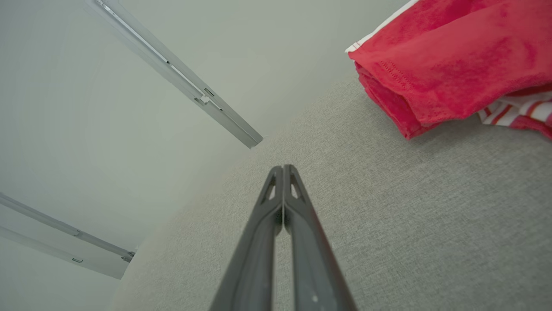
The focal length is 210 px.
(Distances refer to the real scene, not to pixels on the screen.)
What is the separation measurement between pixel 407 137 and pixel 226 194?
31.3cm

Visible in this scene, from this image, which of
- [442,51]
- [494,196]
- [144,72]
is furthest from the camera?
[144,72]

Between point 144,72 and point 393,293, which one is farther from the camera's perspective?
point 144,72

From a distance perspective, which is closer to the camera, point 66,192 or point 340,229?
point 340,229

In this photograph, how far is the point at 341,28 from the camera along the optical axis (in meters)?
0.60

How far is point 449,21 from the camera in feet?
0.63

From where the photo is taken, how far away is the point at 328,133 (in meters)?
0.30

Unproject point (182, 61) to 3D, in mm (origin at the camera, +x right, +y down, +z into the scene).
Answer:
(-285, -285, 643)

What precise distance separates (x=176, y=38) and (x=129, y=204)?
782 mm

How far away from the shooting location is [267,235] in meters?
0.07

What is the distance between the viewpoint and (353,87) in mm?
339

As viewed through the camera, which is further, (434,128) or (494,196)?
(434,128)

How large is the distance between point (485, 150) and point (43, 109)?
113.1 centimetres

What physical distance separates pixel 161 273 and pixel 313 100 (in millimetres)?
437

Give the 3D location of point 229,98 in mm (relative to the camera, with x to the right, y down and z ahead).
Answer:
(-156, -189, 715)

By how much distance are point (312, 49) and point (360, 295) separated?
2.092ft

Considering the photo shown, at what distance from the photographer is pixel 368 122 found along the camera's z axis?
257 mm

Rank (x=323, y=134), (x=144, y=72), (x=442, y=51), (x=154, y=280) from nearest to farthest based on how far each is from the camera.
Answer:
(x=442, y=51) → (x=323, y=134) → (x=154, y=280) → (x=144, y=72)

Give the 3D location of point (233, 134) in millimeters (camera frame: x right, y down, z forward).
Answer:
(-159, -77, 794)

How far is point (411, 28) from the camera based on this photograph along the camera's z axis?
0.21 metres

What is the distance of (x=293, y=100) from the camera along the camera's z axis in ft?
2.38

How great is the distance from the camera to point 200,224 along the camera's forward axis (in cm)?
39.6

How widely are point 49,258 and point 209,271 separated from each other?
0.95 m
